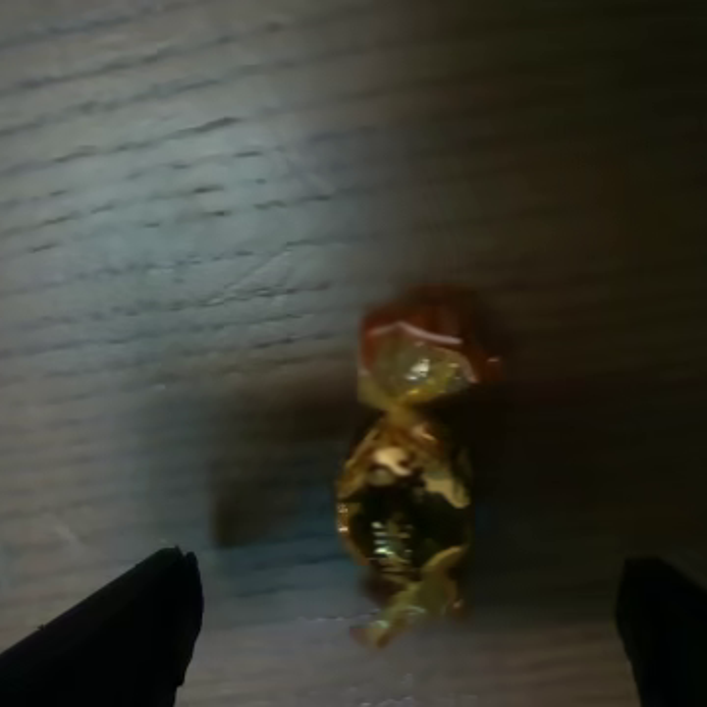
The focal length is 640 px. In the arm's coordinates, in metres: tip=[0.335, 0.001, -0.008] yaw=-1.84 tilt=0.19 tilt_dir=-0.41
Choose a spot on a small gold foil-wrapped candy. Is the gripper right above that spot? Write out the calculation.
Small gold foil-wrapped candy: at (405, 472)
Where the gripper would land: (418, 556)
Error right in the picture ~ -0.002 m
Error up in the picture ~ 0.016 m
Picture right, in the arm's axes = (cos(yaw), sin(yaw)) = (cos(-1.84), sin(-1.84)) = (-0.266, -0.964)
Picture up, in the arm's axes = (-sin(yaw), cos(yaw)) = (0.964, -0.266)
Move = error right * picture right + error up * picture up = -0.002 * (-0.266, -0.964) + 0.016 * (0.964, -0.266) = (0.016, -0.002) m
New position = tip + move = (0.335, 0.001) + (0.016, -0.002) = (0.351, -0.001) m
Distance to move = sqrt(0.016**2 + (-0.002)**2) = 0.016 m
Lined up (within 0.02 m)? 0.016 < 0.02, so yes
